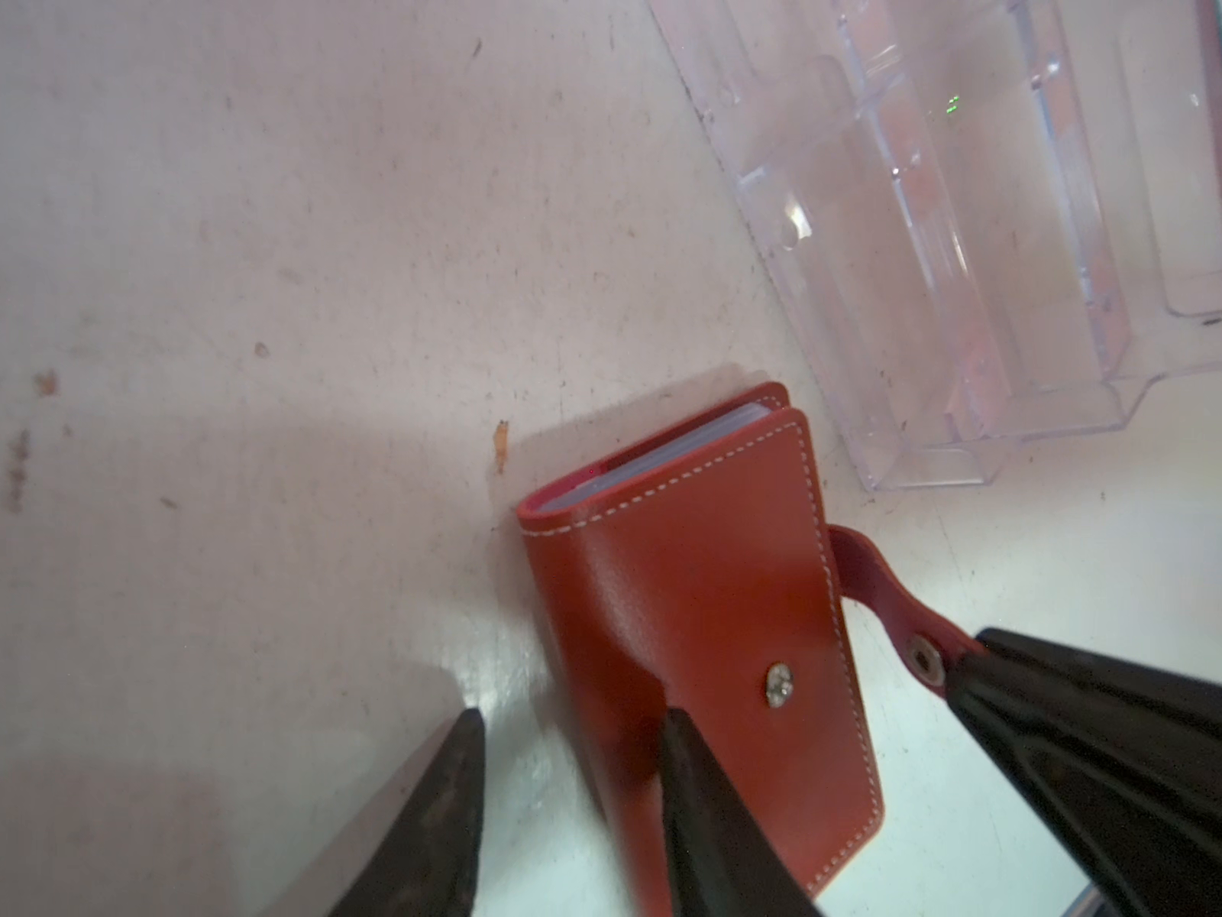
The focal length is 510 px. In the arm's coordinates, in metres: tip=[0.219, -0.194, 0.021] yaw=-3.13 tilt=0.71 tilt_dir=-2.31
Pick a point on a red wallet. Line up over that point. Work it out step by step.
Red wallet: pixel (693, 604)
Spot straight below the gripper: (536, 716)
Error right in the image ≈ 0.023 m
Error up in the image ≈ 0.023 m
Image right, in the arm's axes = (cos(yaw), sin(yaw)) = (cos(-3.13), sin(-3.13)) = (-1.000, -0.012)
Image up, in the arm's axes = (-sin(yaw), cos(yaw)) = (0.012, -1.000)
Move = error right * image right + error up * image up = 0.023 * (-1.000, -0.012) + 0.023 * (0.012, -1.000) = (-0.023, -0.023) m
Target = tip + move = (0.219, -0.194) + (-0.023, -0.023) = (0.196, -0.217) m
Distance to move = sqrt((-0.023)^2 + (-0.023)^2) = 0.033 m
Already lined up (within 0.02 m)? 0.033 >= 0.02, so no
